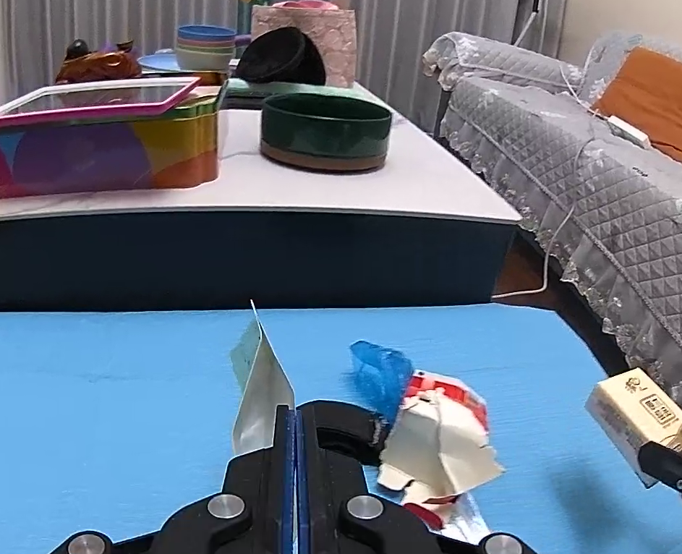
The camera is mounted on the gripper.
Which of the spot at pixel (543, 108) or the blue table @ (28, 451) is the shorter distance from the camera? The blue table @ (28, 451), I think.
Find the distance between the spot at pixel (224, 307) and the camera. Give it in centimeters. Roughly 39.9cm from the viewpoint.
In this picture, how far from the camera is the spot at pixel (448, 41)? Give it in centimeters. Close to 160.2cm.
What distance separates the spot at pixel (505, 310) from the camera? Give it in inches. That's 17.7in.
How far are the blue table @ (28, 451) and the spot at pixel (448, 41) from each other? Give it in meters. 1.865m or so.
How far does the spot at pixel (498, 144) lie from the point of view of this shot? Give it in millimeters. It's 1325mm away.
